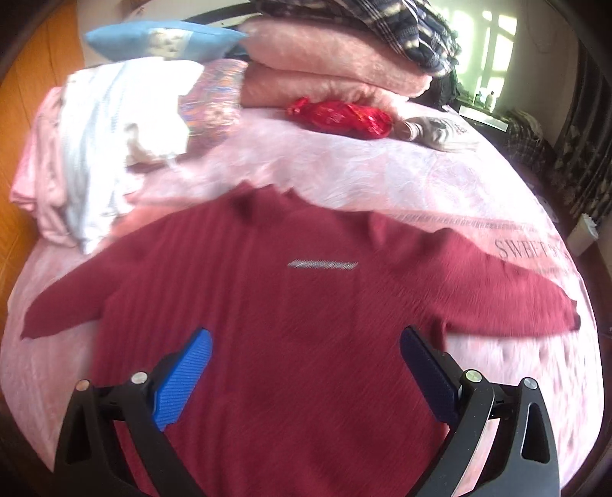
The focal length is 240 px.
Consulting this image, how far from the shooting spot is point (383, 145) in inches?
19.92

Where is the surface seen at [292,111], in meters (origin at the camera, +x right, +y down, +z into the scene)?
(-0.036, -0.432, 0.584)

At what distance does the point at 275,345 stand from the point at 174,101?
1.660 feet

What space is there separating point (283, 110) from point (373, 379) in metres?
0.775

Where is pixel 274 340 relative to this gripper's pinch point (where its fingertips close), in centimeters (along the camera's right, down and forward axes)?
(-3.4, 5.5, 12.0)

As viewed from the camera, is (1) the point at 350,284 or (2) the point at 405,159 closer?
(1) the point at 350,284

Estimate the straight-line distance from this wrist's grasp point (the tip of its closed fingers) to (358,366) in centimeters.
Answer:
13.8

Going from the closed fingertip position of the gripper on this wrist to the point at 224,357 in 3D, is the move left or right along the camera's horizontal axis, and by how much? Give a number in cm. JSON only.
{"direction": "left", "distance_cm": 9.0}

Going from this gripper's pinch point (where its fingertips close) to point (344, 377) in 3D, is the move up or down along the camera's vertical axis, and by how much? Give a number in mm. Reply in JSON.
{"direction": "down", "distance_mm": 89}

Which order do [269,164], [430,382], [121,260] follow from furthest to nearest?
[269,164] → [121,260] → [430,382]

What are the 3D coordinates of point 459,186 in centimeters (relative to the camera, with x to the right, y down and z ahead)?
(34.0, -16.1, 41.5)

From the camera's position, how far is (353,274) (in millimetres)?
290

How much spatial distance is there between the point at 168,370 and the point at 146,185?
1.854 ft

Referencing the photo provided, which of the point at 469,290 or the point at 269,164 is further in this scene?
the point at 269,164

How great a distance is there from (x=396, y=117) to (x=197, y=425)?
2.696 feet

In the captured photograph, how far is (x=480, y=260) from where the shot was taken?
293 millimetres

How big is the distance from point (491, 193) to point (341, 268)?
1.447 ft

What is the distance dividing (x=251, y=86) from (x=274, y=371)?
2.660 ft

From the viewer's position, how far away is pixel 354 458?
0.557 feet

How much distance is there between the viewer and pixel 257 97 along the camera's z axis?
64.1cm

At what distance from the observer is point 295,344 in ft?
0.810

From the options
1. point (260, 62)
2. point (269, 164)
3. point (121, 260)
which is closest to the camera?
point (121, 260)

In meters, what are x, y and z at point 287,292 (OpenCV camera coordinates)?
(-0.020, 0.039, 0.283)

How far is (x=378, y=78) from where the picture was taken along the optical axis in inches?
19.61

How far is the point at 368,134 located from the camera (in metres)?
0.515

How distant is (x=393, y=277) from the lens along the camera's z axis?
11.12 inches

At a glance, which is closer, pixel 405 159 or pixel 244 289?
pixel 244 289
